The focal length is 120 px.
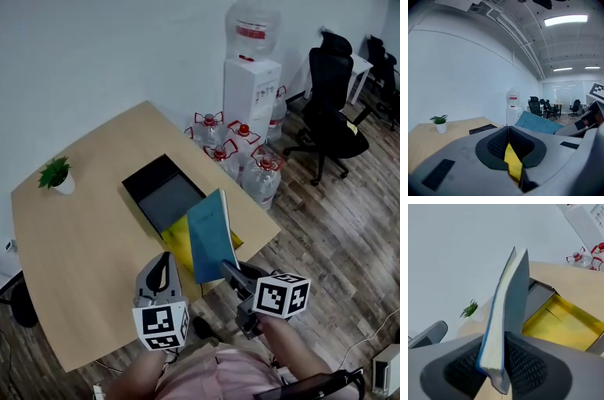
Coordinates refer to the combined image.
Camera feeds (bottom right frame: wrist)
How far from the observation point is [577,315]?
0.953 feet

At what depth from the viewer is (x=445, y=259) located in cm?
92.5

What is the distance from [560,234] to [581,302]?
0.98 meters

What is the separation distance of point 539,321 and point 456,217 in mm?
1052

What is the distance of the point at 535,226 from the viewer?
0.91 m

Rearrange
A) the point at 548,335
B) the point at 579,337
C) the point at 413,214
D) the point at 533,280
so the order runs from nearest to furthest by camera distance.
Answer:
the point at 579,337 < the point at 548,335 < the point at 533,280 < the point at 413,214

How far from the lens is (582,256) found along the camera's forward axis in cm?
89.5

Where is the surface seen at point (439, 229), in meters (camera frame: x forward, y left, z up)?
(0.816, 0.601, 0.627)

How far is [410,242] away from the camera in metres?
0.81

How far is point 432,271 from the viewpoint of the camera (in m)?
0.95

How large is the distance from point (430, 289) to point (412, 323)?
512 mm

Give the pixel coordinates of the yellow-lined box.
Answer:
[567,323]

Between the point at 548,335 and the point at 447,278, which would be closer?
the point at 548,335

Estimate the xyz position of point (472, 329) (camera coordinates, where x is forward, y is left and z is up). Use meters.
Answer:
(0.887, 0.257, -0.218)

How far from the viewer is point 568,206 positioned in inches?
30.19

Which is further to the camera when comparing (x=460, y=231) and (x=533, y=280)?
(x=460, y=231)

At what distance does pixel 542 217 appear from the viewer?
0.88 metres

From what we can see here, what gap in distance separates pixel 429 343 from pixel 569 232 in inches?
52.98
